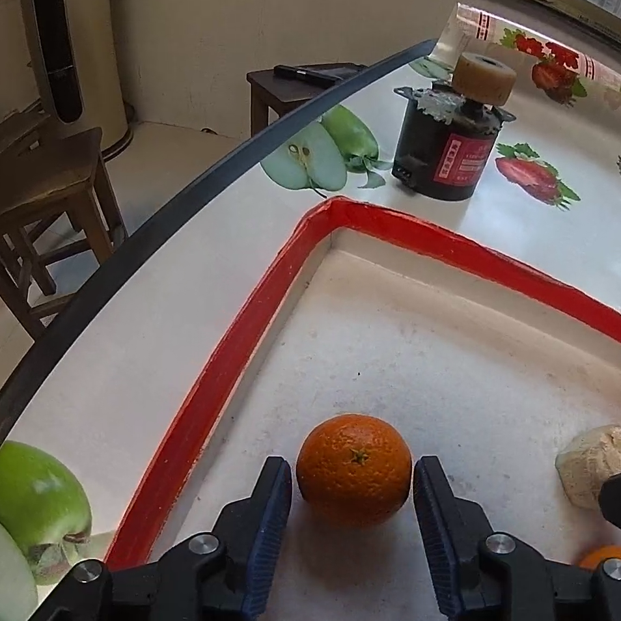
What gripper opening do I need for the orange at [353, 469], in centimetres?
About 3.3cm
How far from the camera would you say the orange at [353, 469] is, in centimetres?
About 10.6cm
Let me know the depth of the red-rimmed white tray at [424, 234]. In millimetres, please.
About 169mm
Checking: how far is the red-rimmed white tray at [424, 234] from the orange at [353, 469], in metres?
About 0.111m
